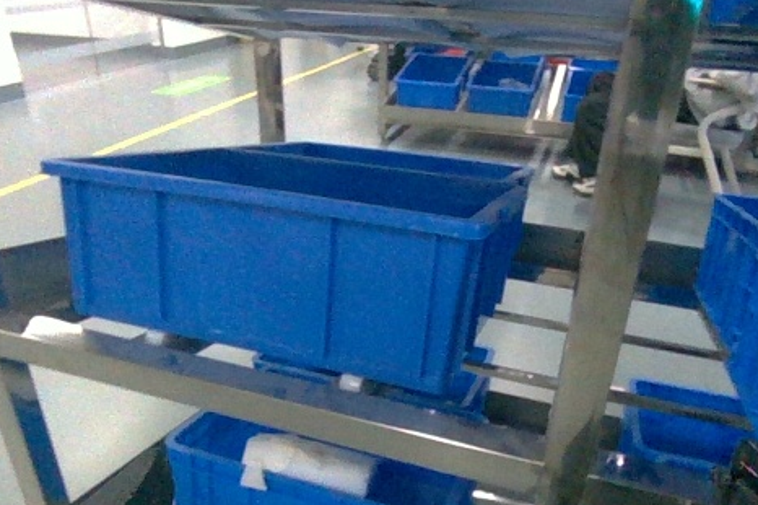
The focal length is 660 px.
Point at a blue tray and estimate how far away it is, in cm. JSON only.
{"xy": [335, 266], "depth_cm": 61.9}
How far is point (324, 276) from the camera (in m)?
0.62
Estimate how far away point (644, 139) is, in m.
0.41
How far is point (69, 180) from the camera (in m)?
0.69
